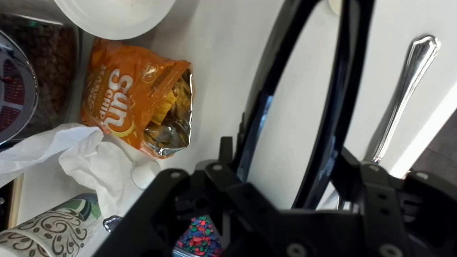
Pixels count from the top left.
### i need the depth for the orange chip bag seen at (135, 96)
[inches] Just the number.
9.4

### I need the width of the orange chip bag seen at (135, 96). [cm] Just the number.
12.3

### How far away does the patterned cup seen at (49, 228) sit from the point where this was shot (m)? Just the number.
0.303

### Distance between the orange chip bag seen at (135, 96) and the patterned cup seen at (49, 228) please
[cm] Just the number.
19.9

